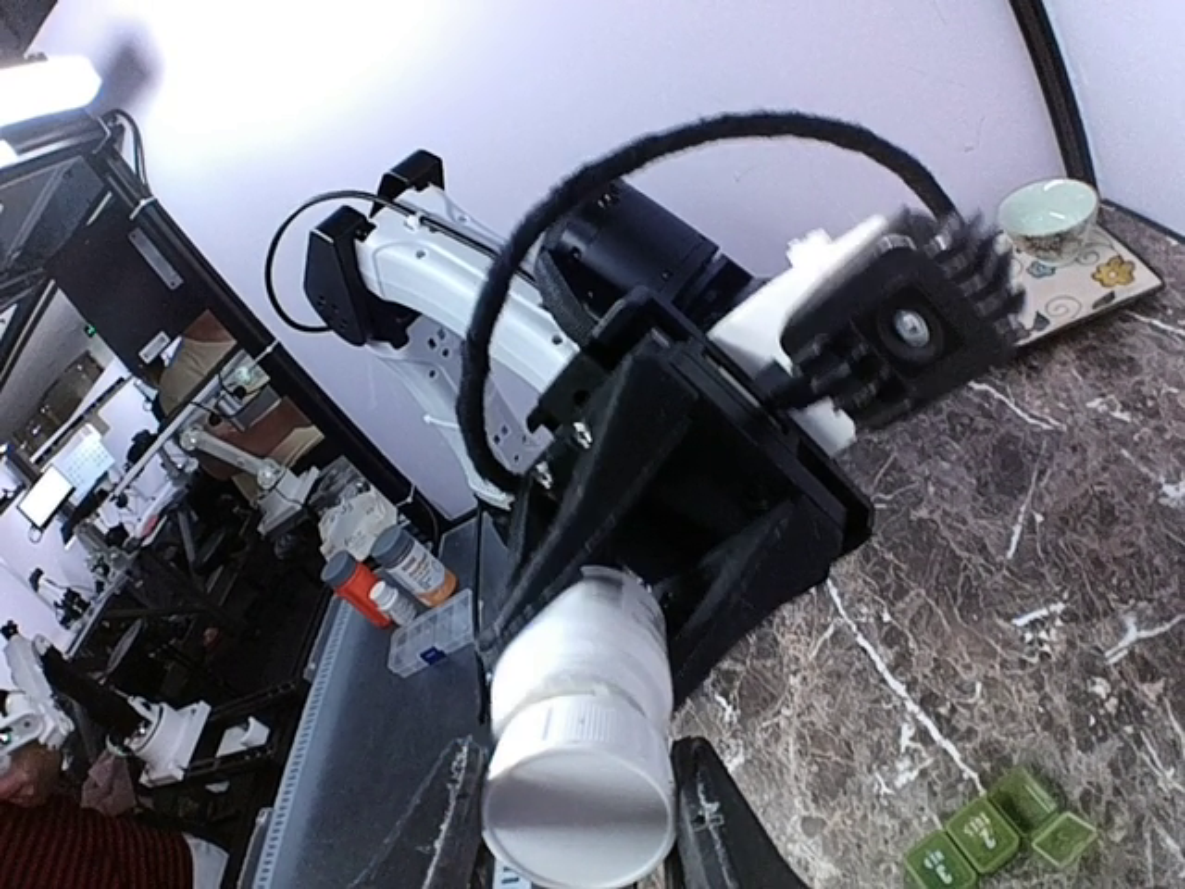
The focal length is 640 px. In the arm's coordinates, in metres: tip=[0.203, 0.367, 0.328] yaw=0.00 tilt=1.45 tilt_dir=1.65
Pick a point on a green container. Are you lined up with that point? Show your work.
Green container: pixel (982, 832)
Where the gripper would land if it went straight down: (577, 768)
Gap right in the image ≈ 0.068 m
Gap up in the image ≈ 0.041 m (as if seen from straight overhead; perspective puts the point's pixel below the landing spot)
Image right, in the arm's axes = (cos(yaw), sin(yaw)) = (cos(0.00), sin(0.00)) = (1.000, 0.000)
Image up, in the arm's axes = (-sin(yaw), cos(yaw)) = (0.000, 1.000)
Move = gap right × image right + gap up × image up = 0.068 × (1.000, 0.000) + 0.041 × (0.000, 1.000) = (0.068, 0.041) m
Target = tip + move = (0.203, 0.367) + (0.068, 0.041) = (0.271, 0.408) m
Distance to move = √(0.068² + 0.041²) = 0.079 m
Lined up (within 0.02 m)? 0.079 ≥ 0.02, so no
